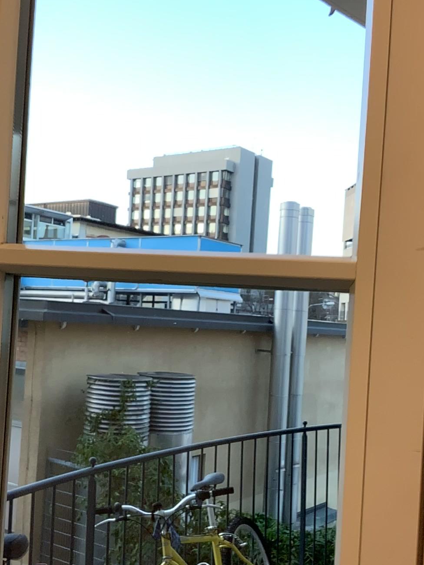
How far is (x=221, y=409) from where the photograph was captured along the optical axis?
2.86m

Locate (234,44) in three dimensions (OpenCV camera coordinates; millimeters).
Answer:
(91, -952, 2842)

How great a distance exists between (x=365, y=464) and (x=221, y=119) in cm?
227

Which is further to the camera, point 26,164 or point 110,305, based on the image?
point 110,305

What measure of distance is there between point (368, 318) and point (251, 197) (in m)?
2.73

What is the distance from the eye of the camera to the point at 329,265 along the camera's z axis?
0.63 metres

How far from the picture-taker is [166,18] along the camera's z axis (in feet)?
6.88

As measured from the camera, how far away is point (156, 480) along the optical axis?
86.7 inches

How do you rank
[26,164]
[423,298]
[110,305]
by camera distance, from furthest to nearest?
[110,305] > [26,164] > [423,298]

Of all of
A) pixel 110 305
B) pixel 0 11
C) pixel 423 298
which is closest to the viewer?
pixel 423 298

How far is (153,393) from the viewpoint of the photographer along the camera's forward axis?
2.13 m

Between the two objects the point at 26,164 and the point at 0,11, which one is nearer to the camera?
the point at 0,11

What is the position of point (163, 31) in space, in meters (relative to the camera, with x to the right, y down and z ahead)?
(-0.14, -0.73, 2.08)

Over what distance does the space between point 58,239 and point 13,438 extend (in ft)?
1.94

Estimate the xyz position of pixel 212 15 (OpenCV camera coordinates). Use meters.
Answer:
(0.00, -0.95, 2.54)

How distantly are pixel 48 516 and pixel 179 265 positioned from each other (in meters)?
1.07

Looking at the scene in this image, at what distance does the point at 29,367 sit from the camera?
139 cm

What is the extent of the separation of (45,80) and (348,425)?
3.56ft

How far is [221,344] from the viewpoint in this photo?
2.84m

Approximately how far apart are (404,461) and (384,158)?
263 mm

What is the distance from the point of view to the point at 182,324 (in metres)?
2.38

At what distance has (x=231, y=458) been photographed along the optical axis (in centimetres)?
287
